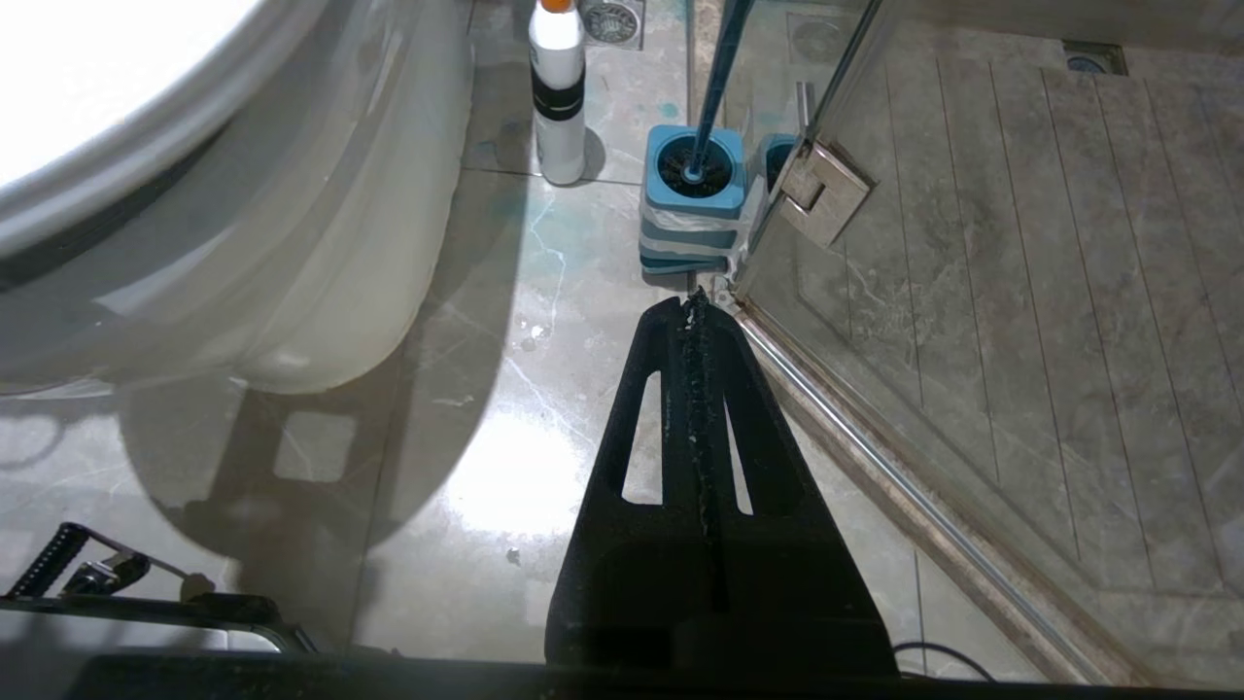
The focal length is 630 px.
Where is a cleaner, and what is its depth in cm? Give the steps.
Location: (560, 97)
Edge pixels: (532, 94), (584, 91)
Size in pixels = √((584 − 532)² + (94 − 91)²) = 52 px
True size ≈ 5.6 cm
Distance from the camera = focal length × true size / size in pixels = 630 × 5.6 / 52 = 67.8 cm
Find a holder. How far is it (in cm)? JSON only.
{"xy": [691, 195], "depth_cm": 63.8}
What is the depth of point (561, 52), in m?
0.620
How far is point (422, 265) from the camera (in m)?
0.725
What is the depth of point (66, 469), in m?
0.680
